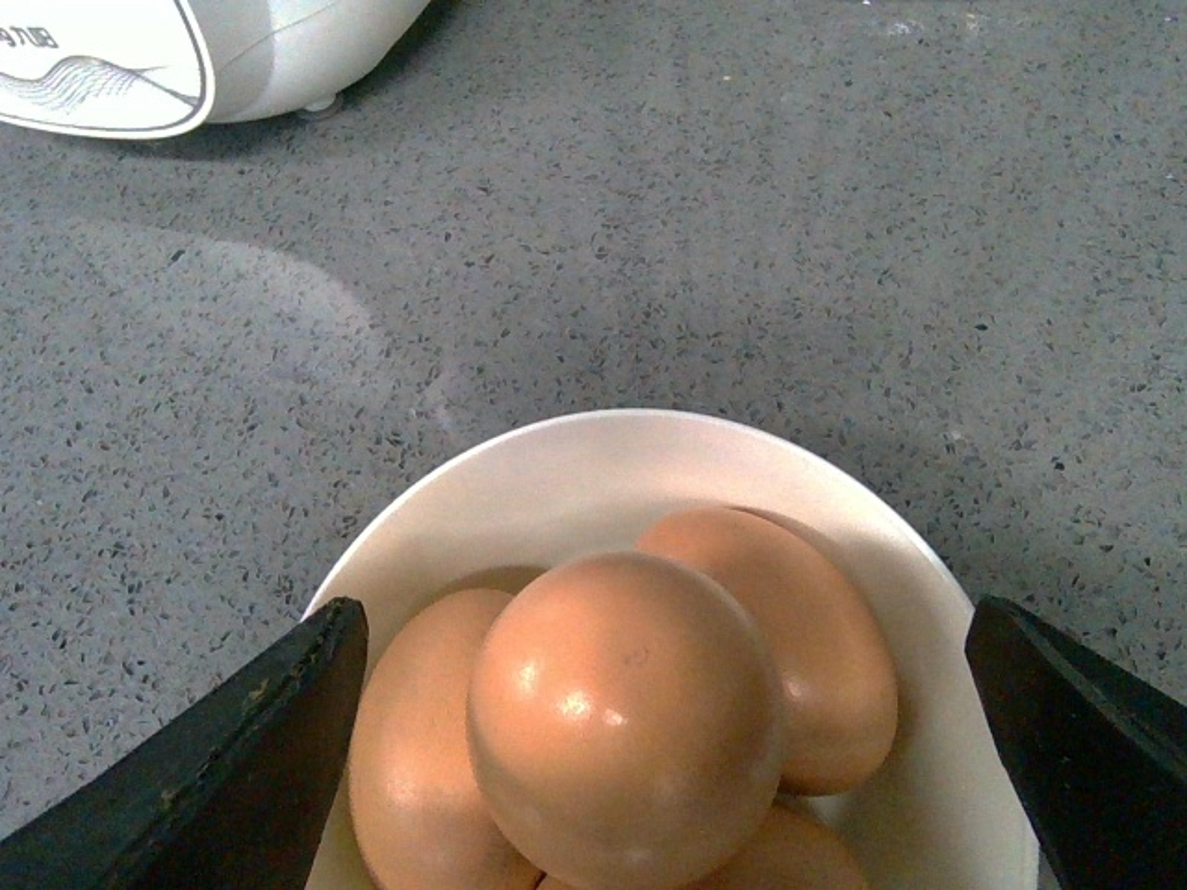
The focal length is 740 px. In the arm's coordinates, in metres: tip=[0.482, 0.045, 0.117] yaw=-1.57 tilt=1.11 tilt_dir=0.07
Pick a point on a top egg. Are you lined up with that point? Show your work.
Top egg: pixel (624, 724)
Spot straight below the gripper: (653, 619)
Gap right in the picture: about -0.002 m
Gap up in the picture: about -0.017 m
Picture right, in the arm's axes = (cos(yaw), sin(yaw)) = (cos(-1.57), sin(-1.57)) = (0.001, -1.000)
Picture up, in the arm's axes = (-sin(yaw), cos(yaw)) = (1.000, 0.001)
Move = gap right * picture right + gap up * picture up = -0.002 * (0.001, -1.000) + (-0.017) * (1.000, 0.001) = (-0.017, 0.002) m
Goal = tip + move = (0.482, 0.045) + (-0.017, 0.002) = (0.465, 0.047) m
Length of the move = sqrt((-0.017)^2 + 0.002^2) = 0.017 m
Lined up (within 0.02 m)? 0.017 < 0.02, so yes
